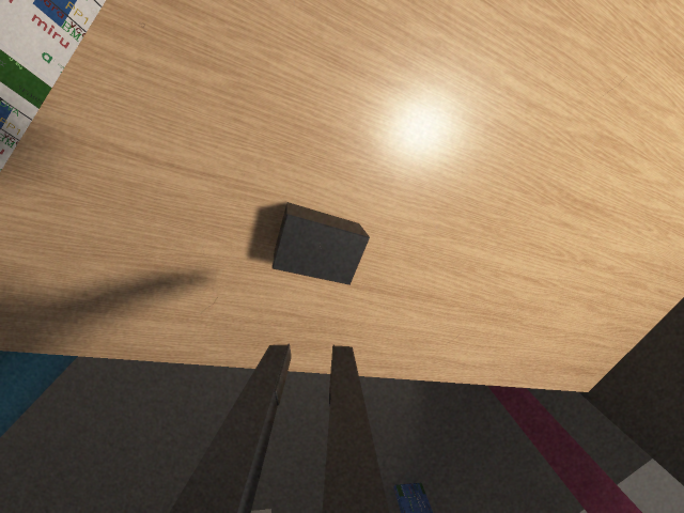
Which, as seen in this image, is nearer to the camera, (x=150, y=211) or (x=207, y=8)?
(x=207, y=8)

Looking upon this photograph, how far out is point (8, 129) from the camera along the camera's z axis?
0.493 ft

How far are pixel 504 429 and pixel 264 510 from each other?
173.9 cm

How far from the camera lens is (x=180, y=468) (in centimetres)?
128.0

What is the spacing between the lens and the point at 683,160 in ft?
0.845

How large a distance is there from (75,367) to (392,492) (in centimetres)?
218.1

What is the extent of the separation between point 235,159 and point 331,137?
7.3 centimetres

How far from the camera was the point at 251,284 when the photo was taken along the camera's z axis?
22.7 centimetres

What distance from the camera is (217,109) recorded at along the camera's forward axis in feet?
0.543

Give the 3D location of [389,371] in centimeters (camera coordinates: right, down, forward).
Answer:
(6.1, 14.8, 31.7)

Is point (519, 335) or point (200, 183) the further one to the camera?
point (519, 335)

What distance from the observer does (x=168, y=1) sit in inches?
5.50

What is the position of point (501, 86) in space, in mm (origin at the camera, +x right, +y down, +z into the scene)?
(125, -133, 192)

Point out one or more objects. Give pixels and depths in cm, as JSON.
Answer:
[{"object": "box", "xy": [319, 245], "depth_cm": 18.4}]

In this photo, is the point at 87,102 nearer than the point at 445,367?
Yes

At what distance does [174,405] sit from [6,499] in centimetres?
94.6

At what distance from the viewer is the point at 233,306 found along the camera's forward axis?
0.765 feet

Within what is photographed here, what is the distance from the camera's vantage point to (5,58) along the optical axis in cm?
13.7
